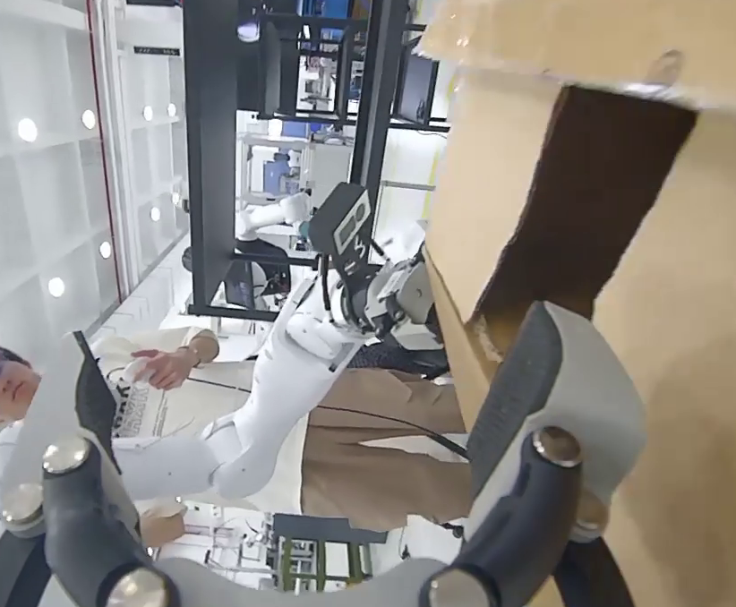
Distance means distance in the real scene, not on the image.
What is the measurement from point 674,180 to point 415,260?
0.942 feet

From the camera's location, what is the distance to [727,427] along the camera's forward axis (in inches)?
3.89

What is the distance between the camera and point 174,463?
569 millimetres

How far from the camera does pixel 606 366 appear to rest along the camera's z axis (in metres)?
0.08

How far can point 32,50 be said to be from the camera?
3.82 meters

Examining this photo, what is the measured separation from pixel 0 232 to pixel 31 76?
5.325ft

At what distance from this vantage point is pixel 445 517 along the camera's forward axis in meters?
0.93

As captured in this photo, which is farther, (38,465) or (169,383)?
(169,383)

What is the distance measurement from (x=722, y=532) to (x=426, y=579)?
0.08 m

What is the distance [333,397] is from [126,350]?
46.6 cm

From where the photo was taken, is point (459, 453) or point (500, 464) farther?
point (459, 453)

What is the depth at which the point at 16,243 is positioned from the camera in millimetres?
4003

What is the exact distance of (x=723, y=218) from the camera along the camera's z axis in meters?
0.11

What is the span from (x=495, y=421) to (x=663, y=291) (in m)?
0.07

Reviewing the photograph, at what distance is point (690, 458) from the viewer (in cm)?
10.7

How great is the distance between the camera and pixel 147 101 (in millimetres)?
4875

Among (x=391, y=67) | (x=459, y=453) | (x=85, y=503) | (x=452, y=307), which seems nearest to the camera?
(x=85, y=503)

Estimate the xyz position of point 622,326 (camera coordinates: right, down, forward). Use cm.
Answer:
(7.8, 0.8, 13.8)

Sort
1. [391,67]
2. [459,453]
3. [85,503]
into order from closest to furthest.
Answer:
[85,503], [391,67], [459,453]

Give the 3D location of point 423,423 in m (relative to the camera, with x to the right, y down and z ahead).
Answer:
(0.116, 0.264, 0.947)

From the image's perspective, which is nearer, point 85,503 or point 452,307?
point 85,503

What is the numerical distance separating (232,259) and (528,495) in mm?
1039

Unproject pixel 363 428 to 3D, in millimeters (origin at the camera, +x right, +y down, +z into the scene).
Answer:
(-9, 275, 935)
